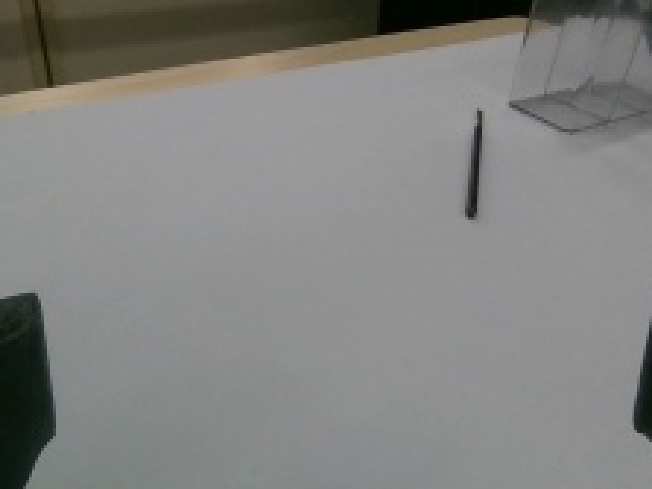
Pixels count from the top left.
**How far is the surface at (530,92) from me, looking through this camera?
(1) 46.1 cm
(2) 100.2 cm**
1

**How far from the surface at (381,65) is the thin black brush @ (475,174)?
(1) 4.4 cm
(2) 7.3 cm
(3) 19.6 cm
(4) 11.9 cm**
3

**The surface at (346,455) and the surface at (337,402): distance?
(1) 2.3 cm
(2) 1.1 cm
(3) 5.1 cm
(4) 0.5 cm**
1

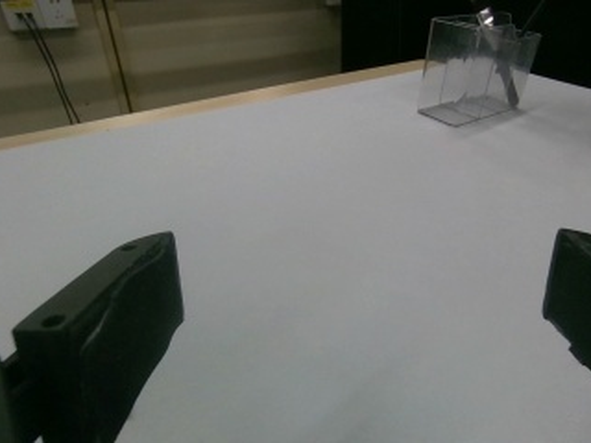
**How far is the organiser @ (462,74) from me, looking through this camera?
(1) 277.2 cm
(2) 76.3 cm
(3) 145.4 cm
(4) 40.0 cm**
4

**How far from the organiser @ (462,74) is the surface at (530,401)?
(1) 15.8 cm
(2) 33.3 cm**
2

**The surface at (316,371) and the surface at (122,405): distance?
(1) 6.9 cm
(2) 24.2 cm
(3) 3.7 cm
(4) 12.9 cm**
4

